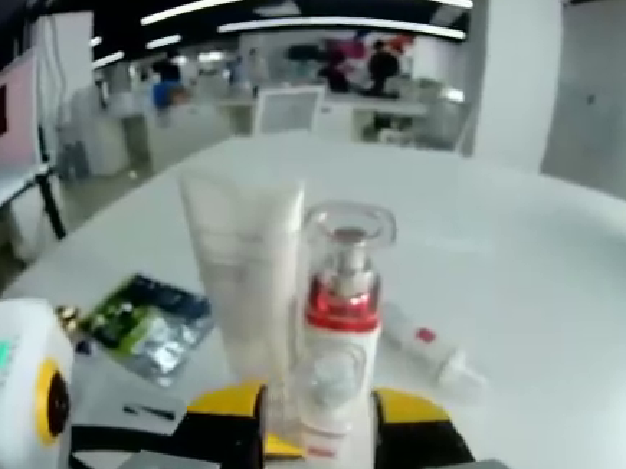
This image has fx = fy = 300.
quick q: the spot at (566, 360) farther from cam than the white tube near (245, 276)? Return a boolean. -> True
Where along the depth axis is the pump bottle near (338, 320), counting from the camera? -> Its depth is about 13.5 cm.
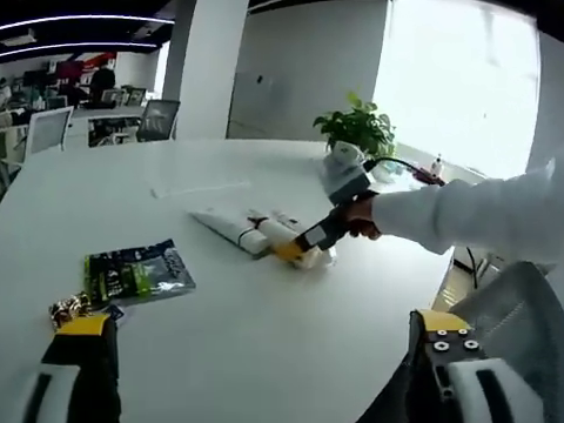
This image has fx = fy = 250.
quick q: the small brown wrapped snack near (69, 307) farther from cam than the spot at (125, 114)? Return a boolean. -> False
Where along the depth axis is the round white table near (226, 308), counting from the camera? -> Its depth is about 30.0 cm.
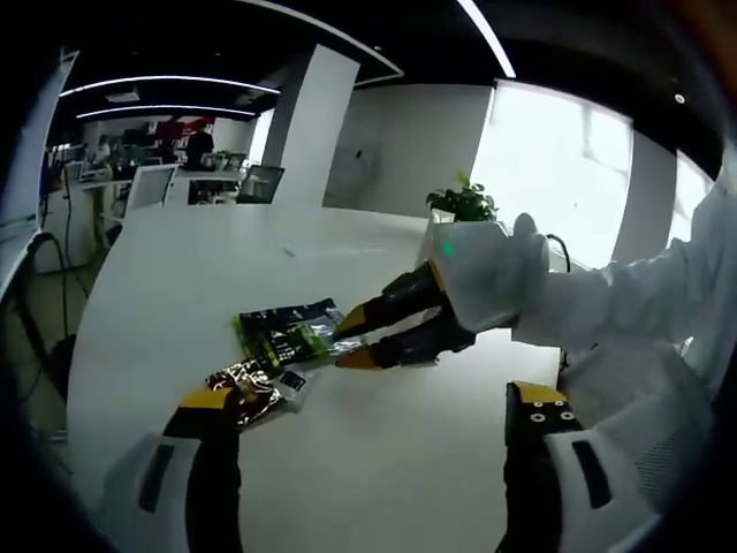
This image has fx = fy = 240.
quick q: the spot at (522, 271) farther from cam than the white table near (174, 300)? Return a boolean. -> False
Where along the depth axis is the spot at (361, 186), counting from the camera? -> Its depth is about 351.0 cm.
